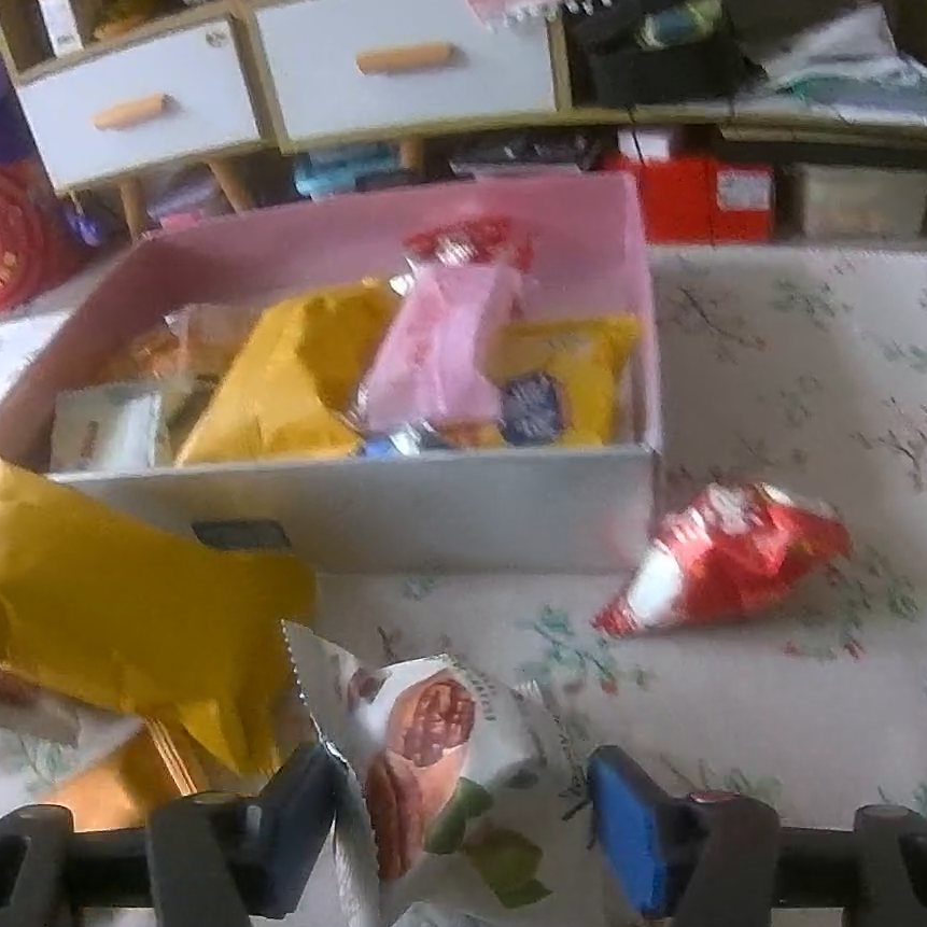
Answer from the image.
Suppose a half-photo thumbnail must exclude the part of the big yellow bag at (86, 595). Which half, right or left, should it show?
right
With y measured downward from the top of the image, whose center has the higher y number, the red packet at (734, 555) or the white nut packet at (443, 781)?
the white nut packet
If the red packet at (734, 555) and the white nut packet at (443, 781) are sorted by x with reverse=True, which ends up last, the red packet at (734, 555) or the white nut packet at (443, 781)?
the white nut packet
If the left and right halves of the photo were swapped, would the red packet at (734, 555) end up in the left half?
yes
